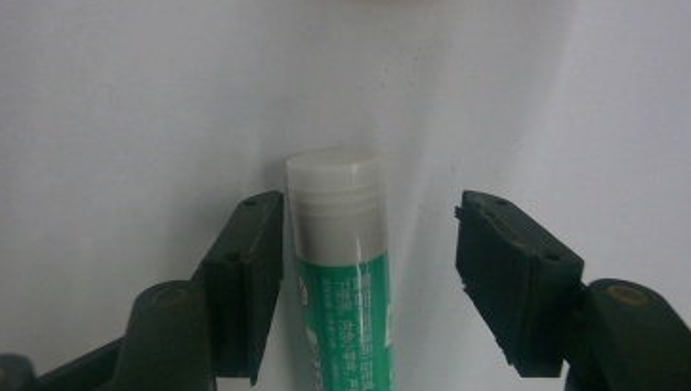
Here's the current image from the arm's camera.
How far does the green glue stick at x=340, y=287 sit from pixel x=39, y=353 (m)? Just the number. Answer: 0.079
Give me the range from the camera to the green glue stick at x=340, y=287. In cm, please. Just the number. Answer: 10.6
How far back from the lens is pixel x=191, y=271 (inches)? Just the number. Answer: 4.5
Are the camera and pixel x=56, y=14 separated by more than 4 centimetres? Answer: Yes
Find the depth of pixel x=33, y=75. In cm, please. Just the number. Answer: 9.0
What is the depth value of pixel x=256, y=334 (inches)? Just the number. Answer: 2.8
